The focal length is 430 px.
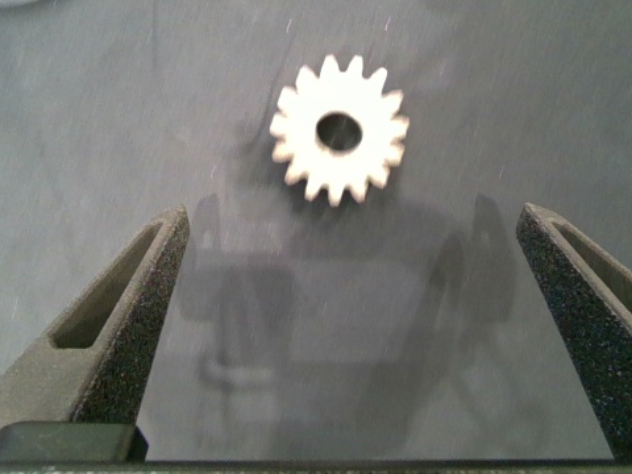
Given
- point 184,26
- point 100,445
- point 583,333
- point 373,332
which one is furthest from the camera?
point 373,332

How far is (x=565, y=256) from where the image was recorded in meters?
0.10

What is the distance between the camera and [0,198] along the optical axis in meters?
0.17

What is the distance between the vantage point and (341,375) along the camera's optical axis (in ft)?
0.60

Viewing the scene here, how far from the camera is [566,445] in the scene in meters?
0.19

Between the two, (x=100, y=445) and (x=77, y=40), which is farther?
(x=77, y=40)

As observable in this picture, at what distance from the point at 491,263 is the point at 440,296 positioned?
0.02 meters

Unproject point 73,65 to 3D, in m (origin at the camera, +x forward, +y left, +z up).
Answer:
(0.154, 0.088, 0.062)

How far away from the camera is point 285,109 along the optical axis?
5.26 inches

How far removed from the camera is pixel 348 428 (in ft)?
0.62

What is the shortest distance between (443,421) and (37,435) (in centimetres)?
16.6

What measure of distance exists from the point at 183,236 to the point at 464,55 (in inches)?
4.47

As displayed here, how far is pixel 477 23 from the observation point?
14.7 centimetres

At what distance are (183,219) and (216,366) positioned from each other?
0.268ft

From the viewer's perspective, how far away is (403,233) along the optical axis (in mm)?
166

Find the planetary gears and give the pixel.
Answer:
[339,129]

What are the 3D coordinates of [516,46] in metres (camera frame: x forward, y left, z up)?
(0.148, -0.070, 0.066)

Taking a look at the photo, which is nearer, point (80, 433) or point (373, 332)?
point (80, 433)
